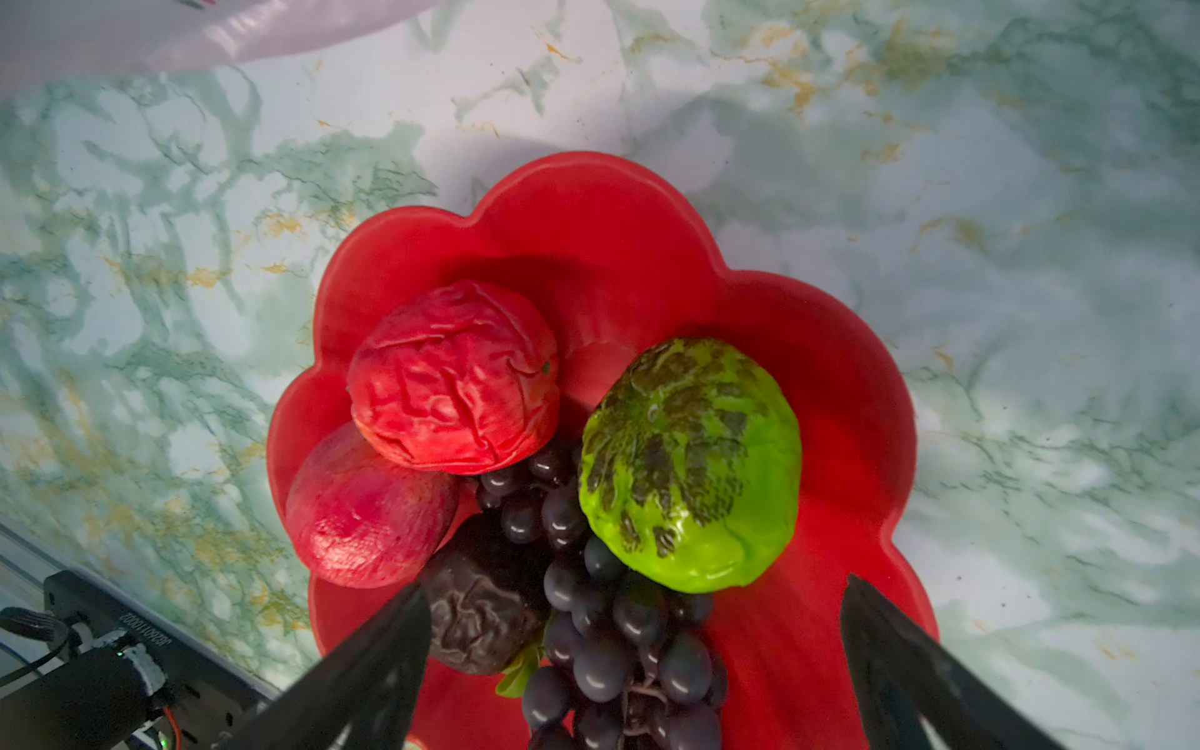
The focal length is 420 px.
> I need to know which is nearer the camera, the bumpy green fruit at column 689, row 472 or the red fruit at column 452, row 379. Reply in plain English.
Of the bumpy green fruit at column 689, row 472 and the red fruit at column 452, row 379, the camera is closer to the bumpy green fruit.
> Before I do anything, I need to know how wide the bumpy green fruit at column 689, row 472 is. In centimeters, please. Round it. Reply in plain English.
The true width of the bumpy green fruit at column 689, row 472 is 6 centimeters.
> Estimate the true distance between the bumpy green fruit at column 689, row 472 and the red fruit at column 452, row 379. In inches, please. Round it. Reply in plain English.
The straight-line distance between the bumpy green fruit at column 689, row 472 and the red fruit at column 452, row 379 is 3 inches.
